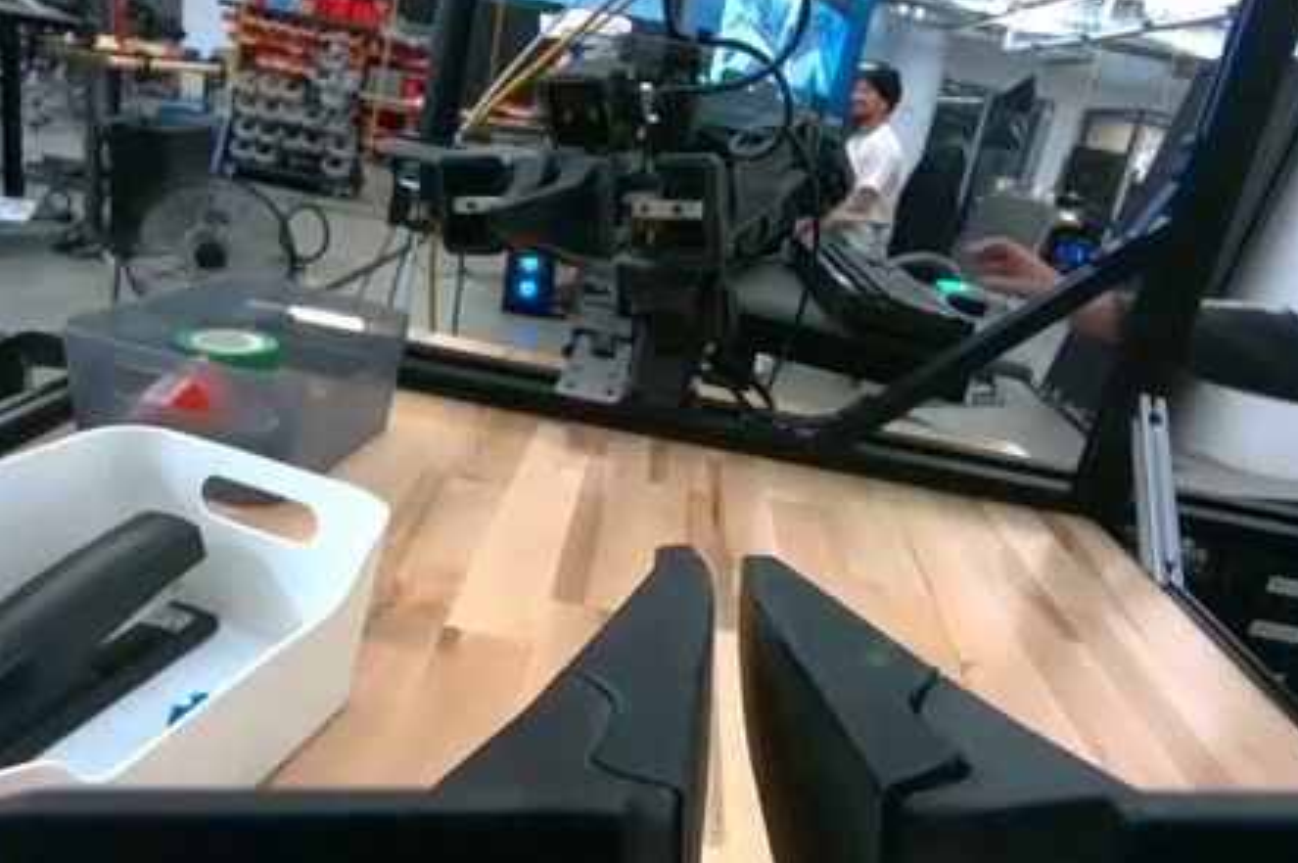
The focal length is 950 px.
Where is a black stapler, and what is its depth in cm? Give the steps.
Position in the image: (48, 658)
Edges: (6, 599), (87, 719)
Size in pixels = √((87 − 6)² + (719 − 599)²) = 145 px
True size ≈ 5.2 cm
Depth = focal length × true size ÷ size in pixels = 950 × 5.2 ÷ 145 = 34.1 cm
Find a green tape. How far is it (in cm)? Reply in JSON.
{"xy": [242, 347], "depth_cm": 55.5}
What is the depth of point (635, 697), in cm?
7.1
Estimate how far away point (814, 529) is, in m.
0.618
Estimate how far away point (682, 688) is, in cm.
7.3
